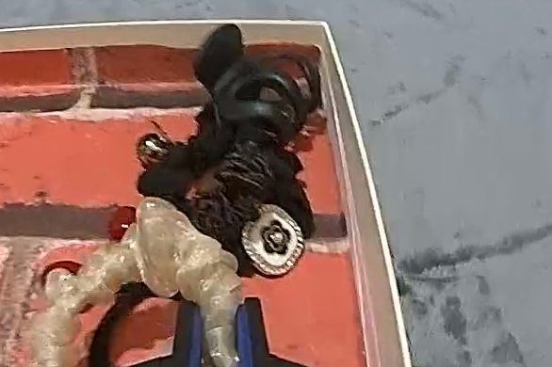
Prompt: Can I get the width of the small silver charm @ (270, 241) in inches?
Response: 0.8 inches.

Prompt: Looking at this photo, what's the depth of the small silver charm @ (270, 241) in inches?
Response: 7.7 inches.

